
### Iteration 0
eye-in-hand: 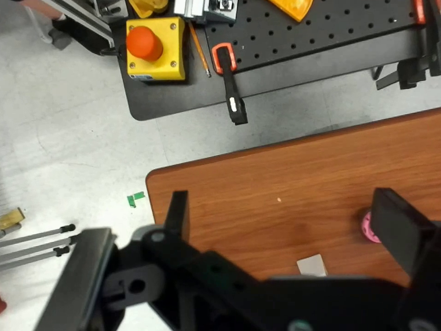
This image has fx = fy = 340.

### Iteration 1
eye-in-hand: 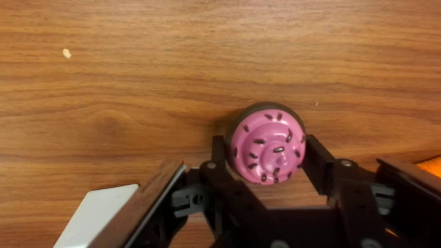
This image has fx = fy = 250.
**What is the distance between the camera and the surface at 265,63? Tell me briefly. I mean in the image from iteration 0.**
Somewhere near 48.1 centimetres.

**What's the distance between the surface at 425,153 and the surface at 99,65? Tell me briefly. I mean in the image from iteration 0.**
Best guess: 115.2 centimetres.

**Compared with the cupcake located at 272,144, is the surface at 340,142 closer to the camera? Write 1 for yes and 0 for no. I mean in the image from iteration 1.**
0

